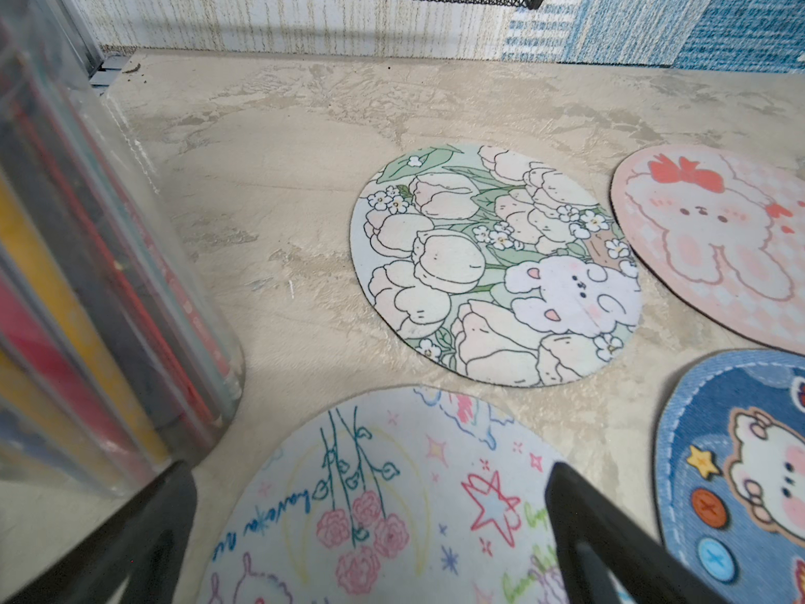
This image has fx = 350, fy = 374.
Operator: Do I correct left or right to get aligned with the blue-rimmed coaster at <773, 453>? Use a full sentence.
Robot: To center on the blue-rimmed coaster at <773, 453>, the arm must translate right.
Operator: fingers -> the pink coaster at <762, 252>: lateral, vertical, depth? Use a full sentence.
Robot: In the end effector's own frame, reaching the pink coaster at <762, 252> takes a move of 24.3 cm to the right, 0.6 cm up and 14.1 cm forward.
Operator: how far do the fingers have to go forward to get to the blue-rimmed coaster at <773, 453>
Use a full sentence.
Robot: The forward distance from the fingertips along the approach axis to the blue-rimmed coaster at <773, 453> is 4.5 cm.
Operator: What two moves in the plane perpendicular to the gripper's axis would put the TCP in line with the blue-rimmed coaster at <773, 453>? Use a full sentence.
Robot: Move the gripper 17.8 cm to the right and 4.6 cm down.
